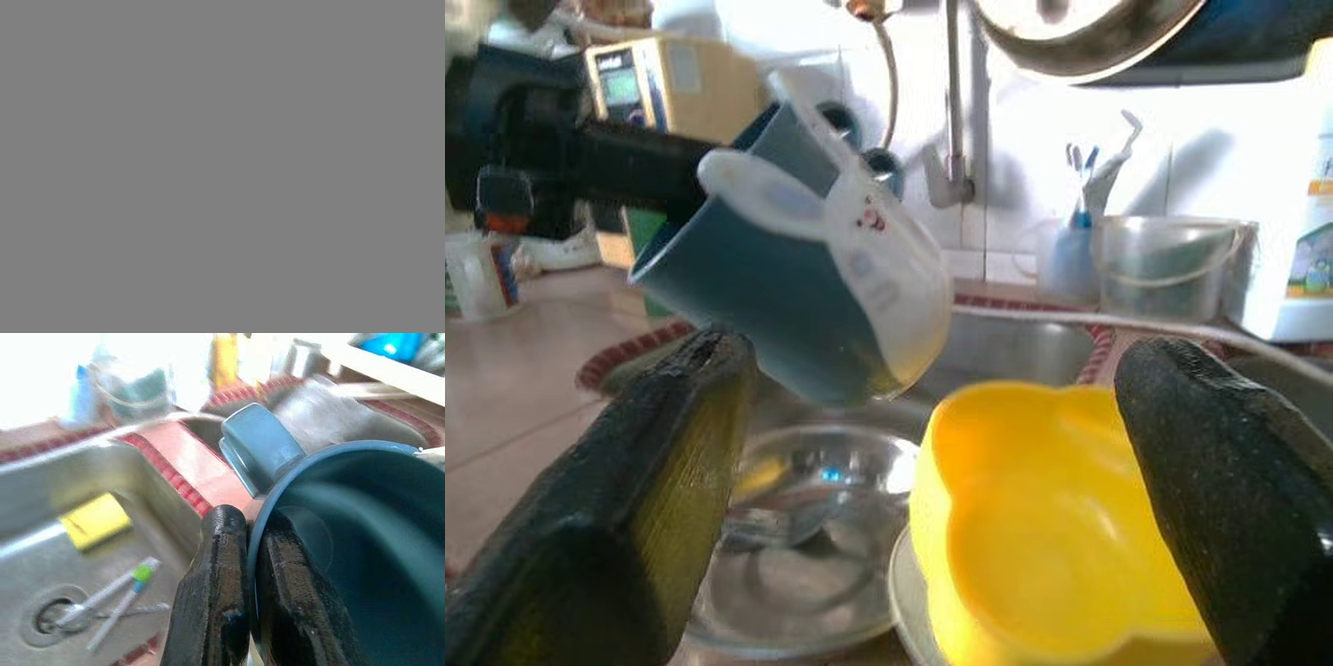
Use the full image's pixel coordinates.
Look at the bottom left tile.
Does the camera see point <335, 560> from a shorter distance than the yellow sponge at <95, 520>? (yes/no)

Yes

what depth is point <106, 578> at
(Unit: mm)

423 mm

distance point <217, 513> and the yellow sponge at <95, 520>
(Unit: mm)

435 mm

